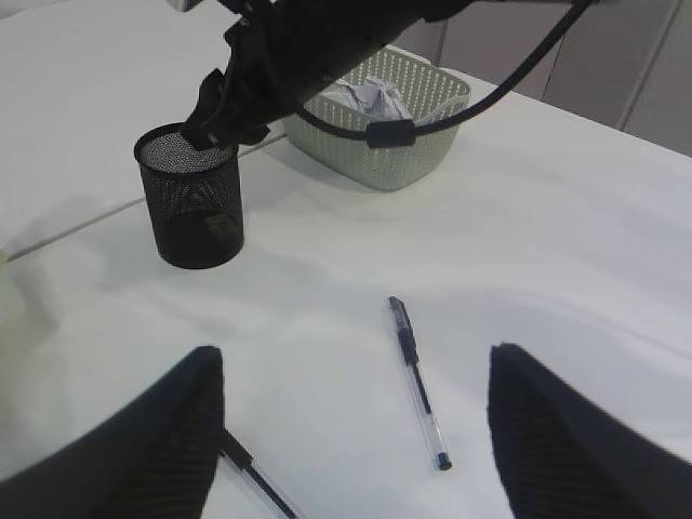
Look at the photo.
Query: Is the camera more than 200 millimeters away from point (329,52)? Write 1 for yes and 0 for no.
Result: 1
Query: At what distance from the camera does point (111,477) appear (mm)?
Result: 71 millimeters
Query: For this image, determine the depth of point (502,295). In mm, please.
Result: 481 millimeters
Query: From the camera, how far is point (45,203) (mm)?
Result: 533 millimeters
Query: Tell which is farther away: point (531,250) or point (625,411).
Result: Point (531,250)
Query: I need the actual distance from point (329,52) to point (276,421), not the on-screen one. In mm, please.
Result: 248 millimeters
